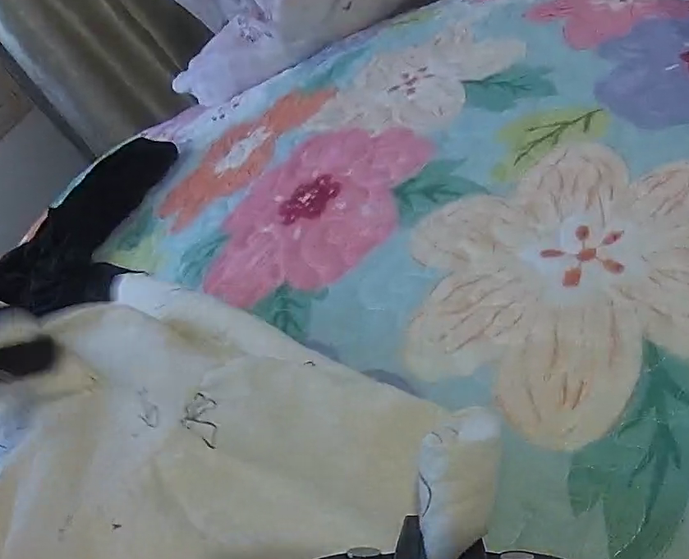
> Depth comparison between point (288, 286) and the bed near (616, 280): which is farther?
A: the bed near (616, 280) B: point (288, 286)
B
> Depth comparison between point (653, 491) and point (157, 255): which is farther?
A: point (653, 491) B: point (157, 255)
B
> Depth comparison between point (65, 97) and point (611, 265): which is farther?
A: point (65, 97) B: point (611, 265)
A
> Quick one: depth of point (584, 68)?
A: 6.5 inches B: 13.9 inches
B
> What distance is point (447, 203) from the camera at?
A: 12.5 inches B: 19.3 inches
A
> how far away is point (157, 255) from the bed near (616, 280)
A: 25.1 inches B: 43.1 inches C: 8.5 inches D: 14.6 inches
D
